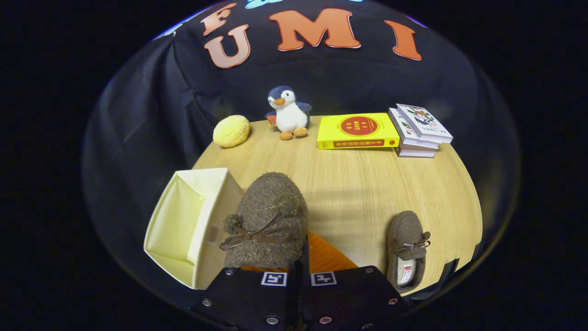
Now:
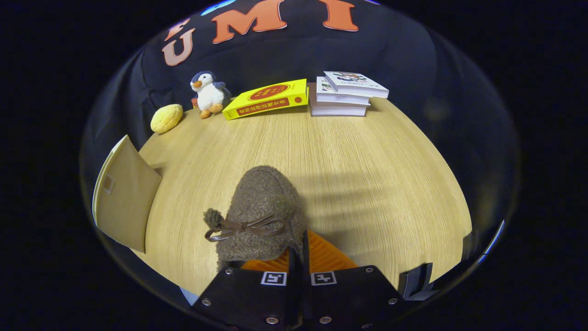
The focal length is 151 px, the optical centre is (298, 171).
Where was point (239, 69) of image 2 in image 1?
[310, 86]
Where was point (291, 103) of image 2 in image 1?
[385, 144]
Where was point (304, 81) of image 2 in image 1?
[386, 116]
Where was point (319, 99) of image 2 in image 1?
[405, 142]
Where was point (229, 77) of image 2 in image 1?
[298, 92]
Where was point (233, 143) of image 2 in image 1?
[343, 179]
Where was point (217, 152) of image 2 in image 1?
[329, 187]
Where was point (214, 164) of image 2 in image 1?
[331, 200]
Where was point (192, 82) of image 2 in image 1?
[272, 98]
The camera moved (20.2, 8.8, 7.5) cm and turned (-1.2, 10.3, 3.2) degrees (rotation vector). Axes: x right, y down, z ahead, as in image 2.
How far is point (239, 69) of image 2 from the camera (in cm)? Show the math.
Same point in image 1: (310, 86)
Lens distortion: too large to triangulate
Depth by eye ≈ 50.8 cm
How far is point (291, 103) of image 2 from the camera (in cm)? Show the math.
Same point in image 1: (385, 144)
Lens distortion: too large to triangulate
Depth by eye ≈ 37.0 cm
